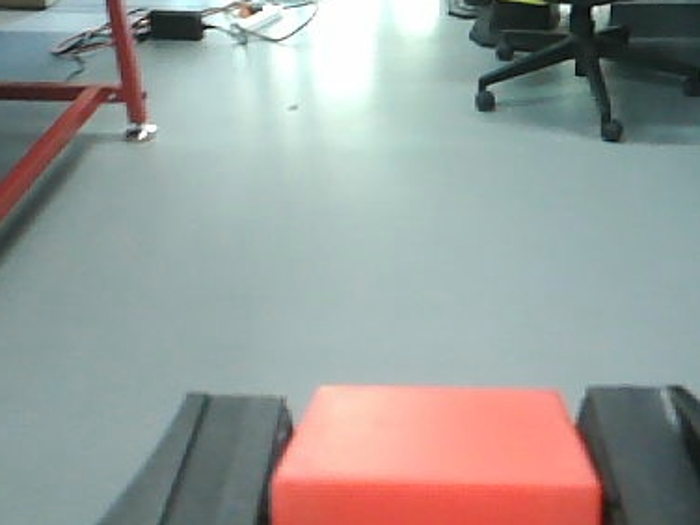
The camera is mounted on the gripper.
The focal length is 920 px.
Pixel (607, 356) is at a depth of 165 centimetres.
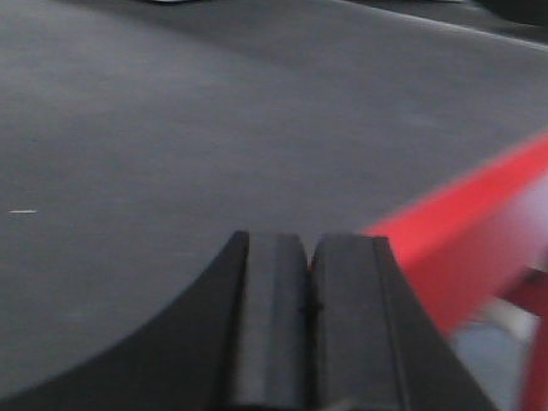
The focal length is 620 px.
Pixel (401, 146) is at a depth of 54 centimetres.
